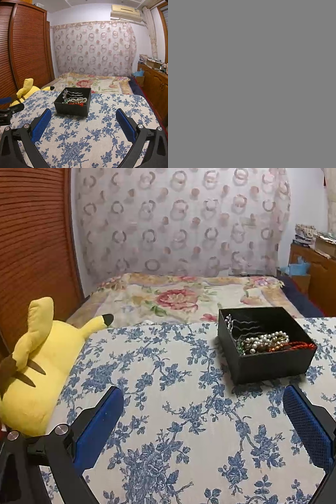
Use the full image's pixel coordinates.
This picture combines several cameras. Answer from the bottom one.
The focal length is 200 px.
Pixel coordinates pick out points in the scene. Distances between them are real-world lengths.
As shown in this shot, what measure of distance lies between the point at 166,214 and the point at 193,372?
1934mm

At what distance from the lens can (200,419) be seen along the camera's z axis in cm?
23.1

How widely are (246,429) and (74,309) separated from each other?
1194 mm

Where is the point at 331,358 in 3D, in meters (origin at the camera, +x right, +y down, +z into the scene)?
(0.297, 0.045, 0.276)

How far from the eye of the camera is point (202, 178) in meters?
1.514

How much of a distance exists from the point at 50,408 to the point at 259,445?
470mm

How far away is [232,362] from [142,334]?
0.196 metres

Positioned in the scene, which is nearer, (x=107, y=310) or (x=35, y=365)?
(x=35, y=365)

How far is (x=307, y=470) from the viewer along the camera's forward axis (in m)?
0.144

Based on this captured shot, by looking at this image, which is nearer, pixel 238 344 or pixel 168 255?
pixel 238 344

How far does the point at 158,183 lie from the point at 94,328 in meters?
1.725

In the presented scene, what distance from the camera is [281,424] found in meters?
0.203

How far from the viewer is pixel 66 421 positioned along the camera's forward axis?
9.42 inches

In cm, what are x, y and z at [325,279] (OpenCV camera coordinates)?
(138.8, -51.6, 132.2)

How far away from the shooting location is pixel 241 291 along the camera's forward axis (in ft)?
3.952

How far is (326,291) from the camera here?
1.322 m

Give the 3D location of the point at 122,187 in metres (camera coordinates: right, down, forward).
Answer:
(-0.541, -1.473, 1.582)

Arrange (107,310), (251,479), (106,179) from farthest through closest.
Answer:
(106,179) → (107,310) → (251,479)

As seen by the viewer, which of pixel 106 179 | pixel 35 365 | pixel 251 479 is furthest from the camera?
pixel 106 179

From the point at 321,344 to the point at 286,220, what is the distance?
2.080 m

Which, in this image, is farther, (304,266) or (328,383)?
(304,266)

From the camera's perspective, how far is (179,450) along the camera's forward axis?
20.0cm

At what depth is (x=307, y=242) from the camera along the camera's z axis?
5.121ft
